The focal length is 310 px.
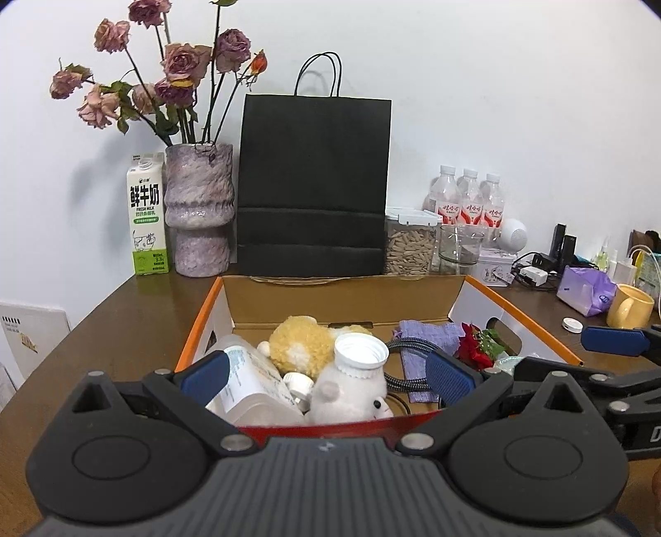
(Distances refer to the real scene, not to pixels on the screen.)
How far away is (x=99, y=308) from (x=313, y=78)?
58.1 centimetres

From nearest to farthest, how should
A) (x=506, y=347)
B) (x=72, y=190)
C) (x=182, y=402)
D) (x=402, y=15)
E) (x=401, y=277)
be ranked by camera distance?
1. (x=182, y=402)
2. (x=506, y=347)
3. (x=401, y=277)
4. (x=402, y=15)
5. (x=72, y=190)

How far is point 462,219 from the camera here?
608 millimetres

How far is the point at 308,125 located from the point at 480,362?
1.427ft

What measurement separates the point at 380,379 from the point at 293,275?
34.5 cm

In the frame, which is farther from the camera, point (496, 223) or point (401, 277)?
point (496, 223)

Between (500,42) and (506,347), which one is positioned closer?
(506,347)

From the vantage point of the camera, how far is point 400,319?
41.3 centimetres

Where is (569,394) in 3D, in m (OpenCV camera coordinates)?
(0.075, 0.037, 0.069)

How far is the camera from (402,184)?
0.63 meters

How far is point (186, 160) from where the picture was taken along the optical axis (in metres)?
0.45

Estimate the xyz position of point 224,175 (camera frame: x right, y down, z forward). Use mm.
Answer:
(-181, -177, 500)

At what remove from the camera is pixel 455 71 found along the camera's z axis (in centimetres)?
53.9

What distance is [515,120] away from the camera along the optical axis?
0.58 meters

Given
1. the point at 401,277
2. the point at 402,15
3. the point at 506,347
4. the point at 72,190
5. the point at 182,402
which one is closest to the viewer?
the point at 182,402

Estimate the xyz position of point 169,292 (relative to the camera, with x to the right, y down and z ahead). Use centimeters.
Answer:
(-26.7, 2.7, 47.2)

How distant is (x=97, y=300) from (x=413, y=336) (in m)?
0.77

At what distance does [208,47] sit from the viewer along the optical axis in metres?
0.34

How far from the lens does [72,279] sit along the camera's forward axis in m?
0.62

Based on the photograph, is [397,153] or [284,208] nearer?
[284,208]

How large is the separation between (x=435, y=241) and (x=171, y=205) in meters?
0.49

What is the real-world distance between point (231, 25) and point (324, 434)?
2.361 ft

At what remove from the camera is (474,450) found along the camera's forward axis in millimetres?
52
